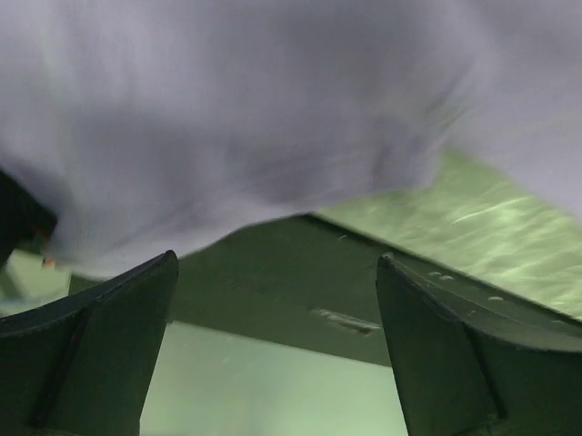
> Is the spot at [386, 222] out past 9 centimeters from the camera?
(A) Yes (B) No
A
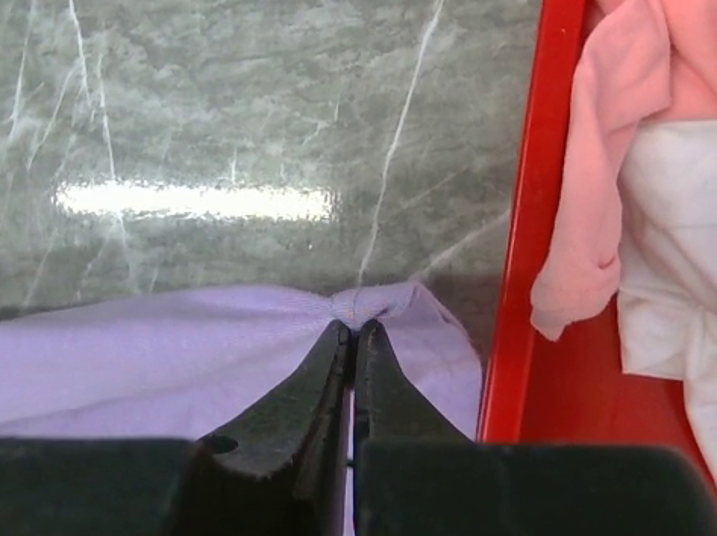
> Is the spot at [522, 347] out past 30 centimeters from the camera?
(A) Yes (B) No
B
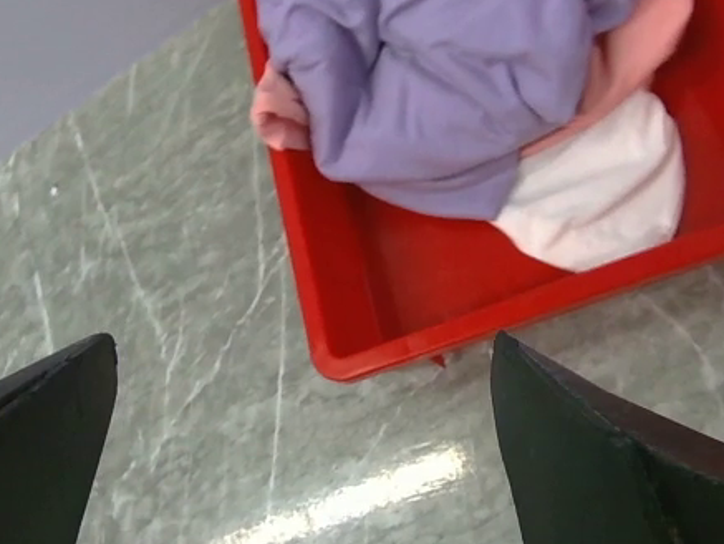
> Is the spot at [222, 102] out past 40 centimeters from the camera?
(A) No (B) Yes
B
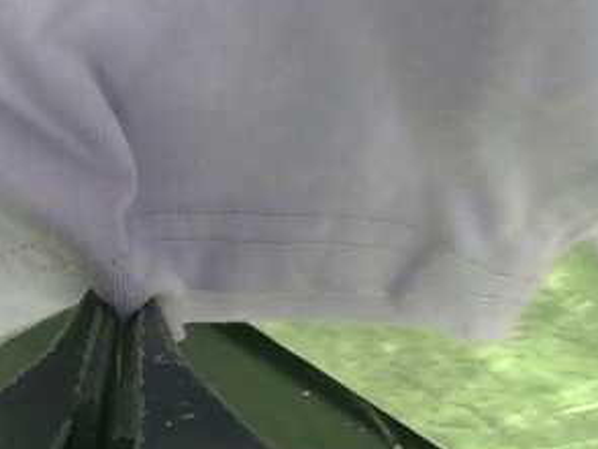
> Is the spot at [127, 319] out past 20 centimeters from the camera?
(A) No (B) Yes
A
